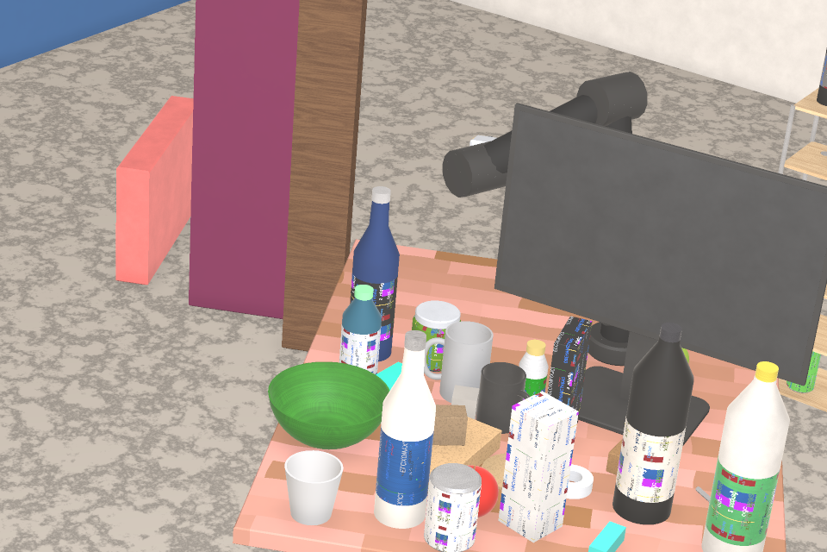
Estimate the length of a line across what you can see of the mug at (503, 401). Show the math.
True size: about 10.8 cm
Endpoints: (500, 429), (508, 363)
Apparent size = sqrt((508 - 500)^2 + (429 - 363)^2) = 66 px
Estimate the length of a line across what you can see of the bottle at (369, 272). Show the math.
True size: about 7.4 cm
Endpoints: (353, 271), (397, 275)
Apparent size = sqrt((397 - 353)^2 + (275 - 271)^2) = 44 px
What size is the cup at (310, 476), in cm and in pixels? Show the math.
True size: about 10.8 cm
Endpoints: (299, 523), (317, 451)
Apparent size = sqrt((317 - 299)^2 + (523 - 451)^2) = 74 px
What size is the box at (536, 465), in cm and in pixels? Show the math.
True size: about 21.5 cm
Endpoints: (526, 538), (547, 394)
Apparent size = sqrt((547 - 526)^2 + (538 - 394)^2) = 146 px
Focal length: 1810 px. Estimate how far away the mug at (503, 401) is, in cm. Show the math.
Distance from the camera = focal length * true size / apparent size = 1810 * 10.8 / 66 = 296.2 cm
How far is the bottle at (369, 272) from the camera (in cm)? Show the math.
Distance from the camera = focal length * true size / apparent size = 1810 * 7.4 / 44 = 304.4 cm
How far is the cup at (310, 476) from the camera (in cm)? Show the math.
Distance from the camera = focal length * true size / apparent size = 1810 * 10.8 / 74 = 264.2 cm
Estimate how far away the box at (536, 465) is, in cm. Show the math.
Distance from the camera = focal length * true size / apparent size = 1810 * 21.5 / 146 = 266.5 cm
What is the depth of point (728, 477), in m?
2.554
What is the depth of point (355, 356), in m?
2.944
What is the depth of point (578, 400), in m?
2.881
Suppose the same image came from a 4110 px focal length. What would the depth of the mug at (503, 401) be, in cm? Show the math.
Distance from the camera = focal length * true size / apparent size = 4110 * 10.8 / 66 = 672.5 cm
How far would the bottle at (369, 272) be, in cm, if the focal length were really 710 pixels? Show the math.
Distance from the camera = focal length * true size / apparent size = 710 * 7.4 / 44 = 119.4 cm
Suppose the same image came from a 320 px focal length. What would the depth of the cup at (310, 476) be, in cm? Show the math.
Distance from the camera = focal length * true size / apparent size = 320 * 10.8 / 74 = 46.7 cm
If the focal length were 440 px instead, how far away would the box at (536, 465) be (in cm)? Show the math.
Distance from the camera = focal length * true size / apparent size = 440 * 21.5 / 146 = 64.8 cm
